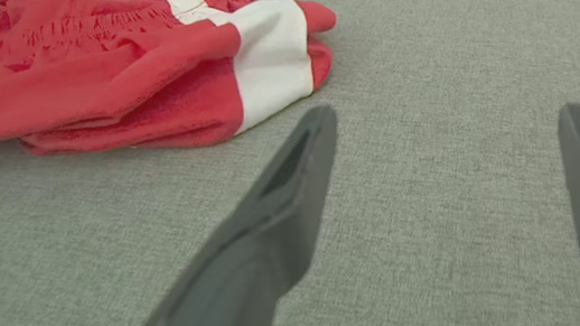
Which one is farther, camera-wise: the spot at (450,207) or the spot at (152,132)? The spot at (152,132)
Estimate the distance between the camera and the spot at (449,283). Answer in centimetres. 19.6 cm
Pick the farther one: the spot at (197,134) or the spot at (548,193). The spot at (197,134)
distance camera the spot at (413,171)
Answer in centimetres. 23.3 cm
